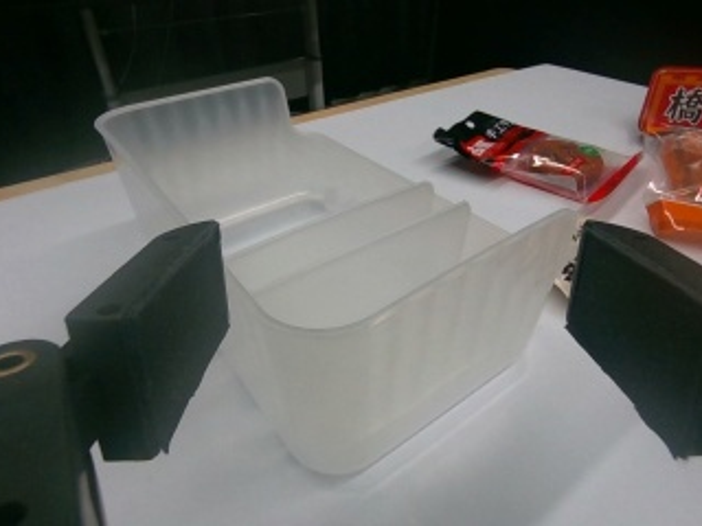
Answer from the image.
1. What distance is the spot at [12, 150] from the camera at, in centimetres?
185.7 centimetres
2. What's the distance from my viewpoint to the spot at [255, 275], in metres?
0.213 metres
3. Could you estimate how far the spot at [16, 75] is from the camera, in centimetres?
176.5 centimetres
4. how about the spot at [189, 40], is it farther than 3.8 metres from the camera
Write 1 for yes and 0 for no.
0
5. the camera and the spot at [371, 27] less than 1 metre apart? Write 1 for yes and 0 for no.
0
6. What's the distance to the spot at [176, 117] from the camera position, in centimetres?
30.0 centimetres
